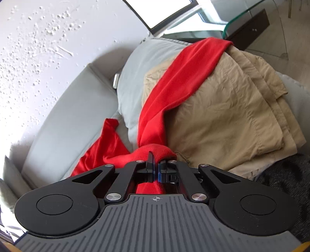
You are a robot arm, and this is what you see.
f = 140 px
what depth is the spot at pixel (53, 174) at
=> approximately 68.2cm
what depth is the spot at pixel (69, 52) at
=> approximately 59.7cm
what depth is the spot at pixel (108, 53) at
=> approximately 69.0cm
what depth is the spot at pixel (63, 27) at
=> approximately 50.6cm
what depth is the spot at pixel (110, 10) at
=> approximately 56.9cm
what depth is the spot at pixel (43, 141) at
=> approximately 63.7cm
